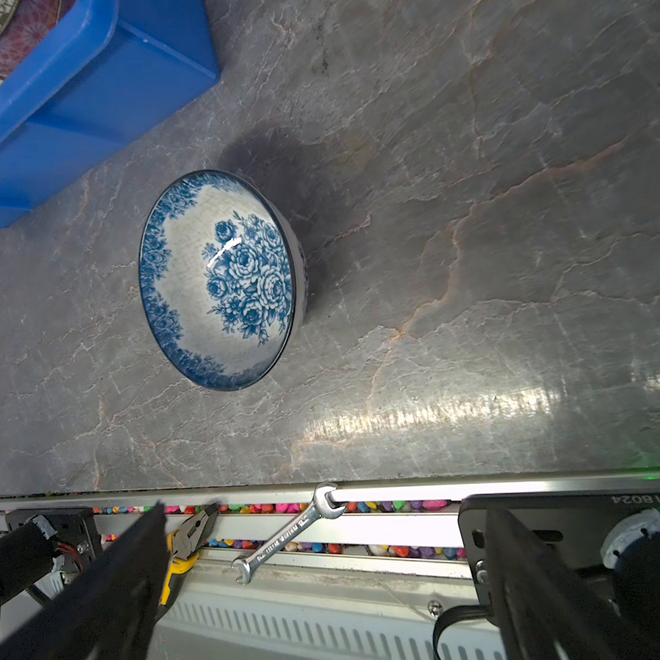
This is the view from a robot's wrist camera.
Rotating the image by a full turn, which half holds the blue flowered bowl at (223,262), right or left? left
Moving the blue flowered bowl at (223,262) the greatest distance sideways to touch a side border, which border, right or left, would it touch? right
